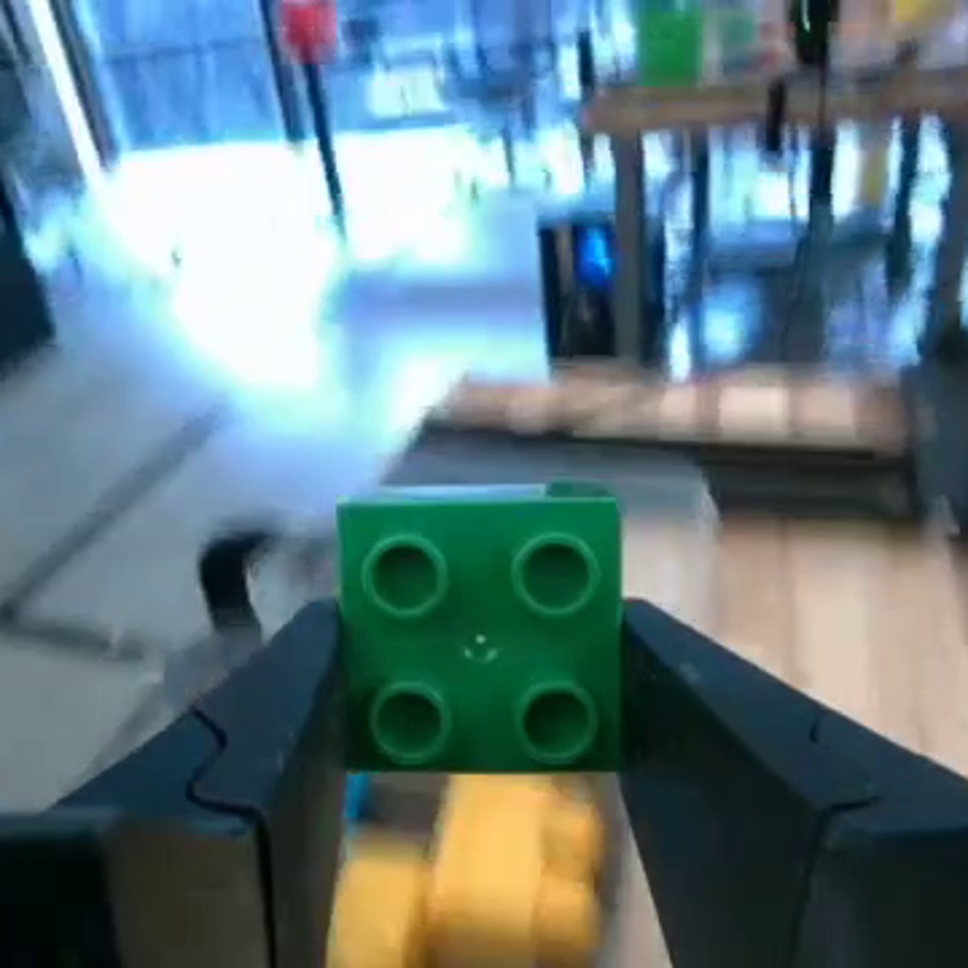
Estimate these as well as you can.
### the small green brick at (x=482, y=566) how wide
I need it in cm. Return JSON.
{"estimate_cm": 3.1}

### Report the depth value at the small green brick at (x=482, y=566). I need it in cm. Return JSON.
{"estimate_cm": 9.8}

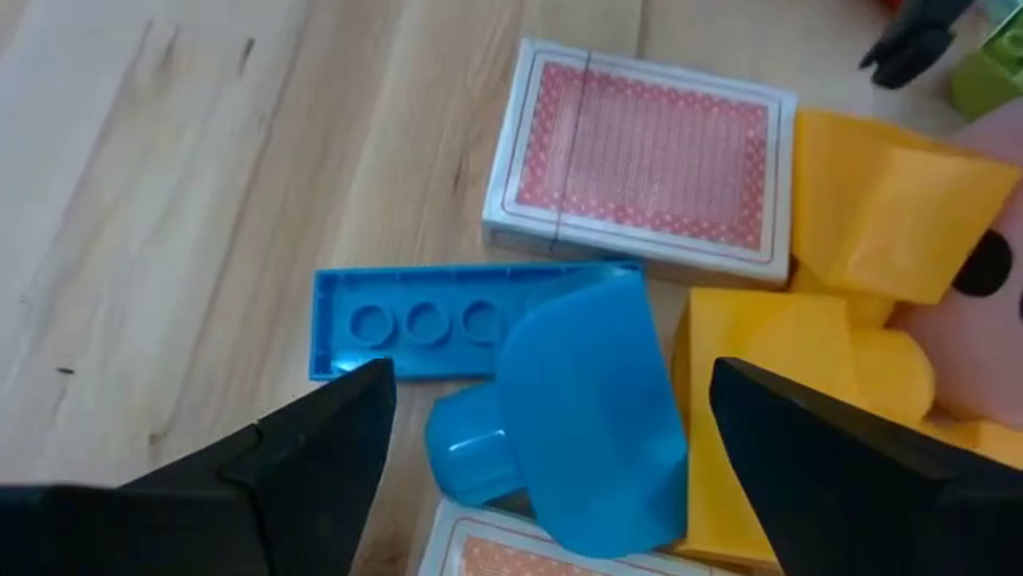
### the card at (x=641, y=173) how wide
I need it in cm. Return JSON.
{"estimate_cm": 9.0}

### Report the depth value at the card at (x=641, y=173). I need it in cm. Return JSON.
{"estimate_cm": 15.7}

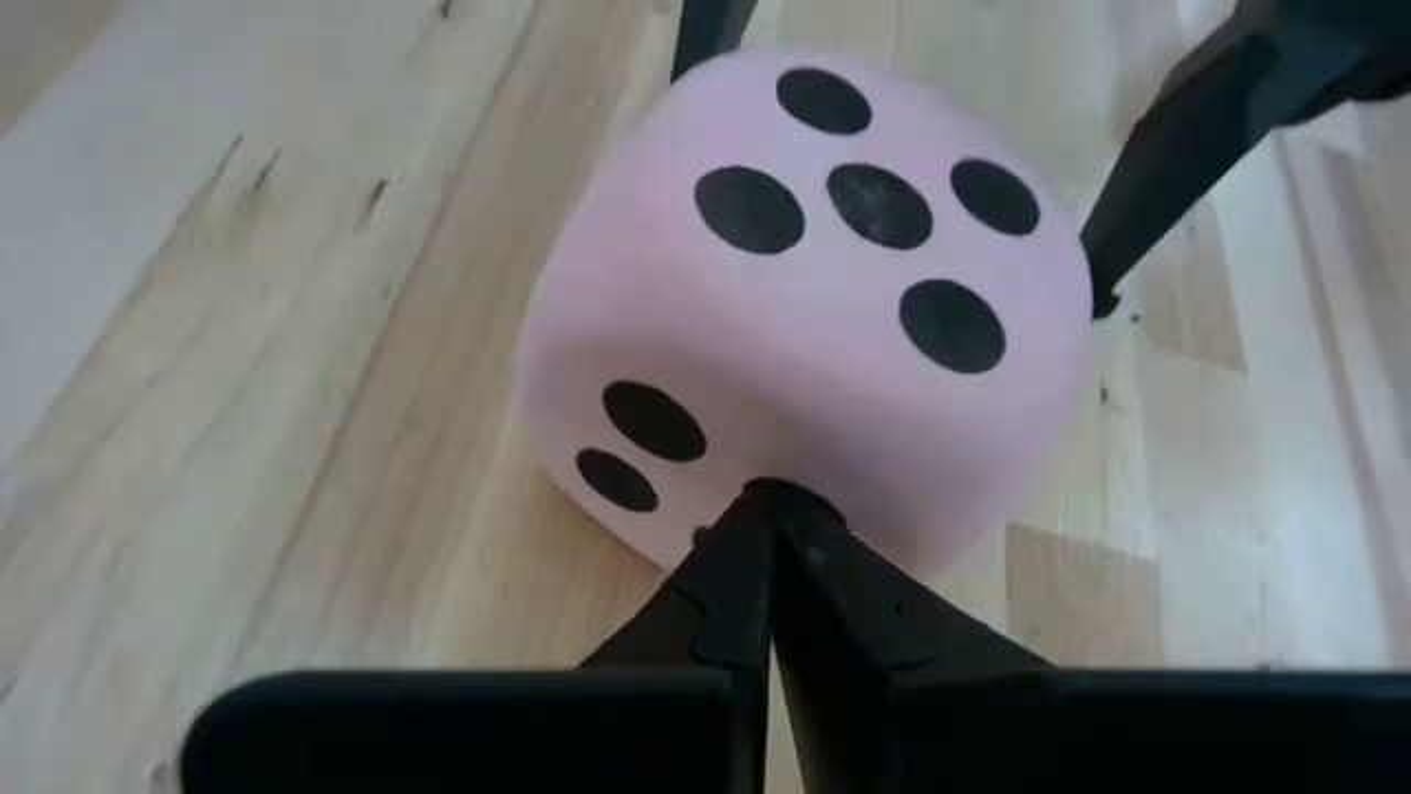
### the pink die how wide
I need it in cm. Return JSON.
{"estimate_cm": 7.7}

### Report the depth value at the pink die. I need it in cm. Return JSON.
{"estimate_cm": 9.3}

